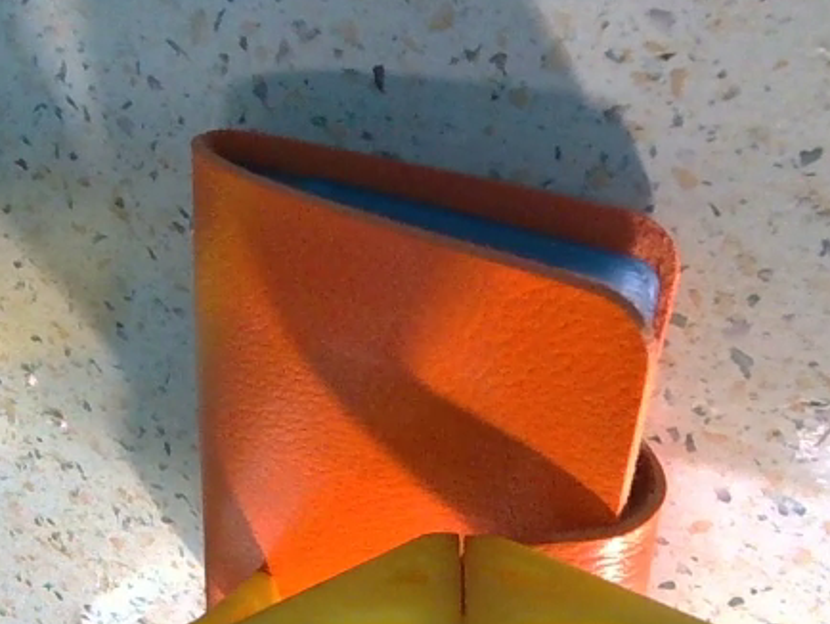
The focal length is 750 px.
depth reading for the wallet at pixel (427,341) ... 10 centimetres
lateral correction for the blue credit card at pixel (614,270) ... right
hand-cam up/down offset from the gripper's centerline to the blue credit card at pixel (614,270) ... up 3 centimetres
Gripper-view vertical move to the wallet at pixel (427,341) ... up
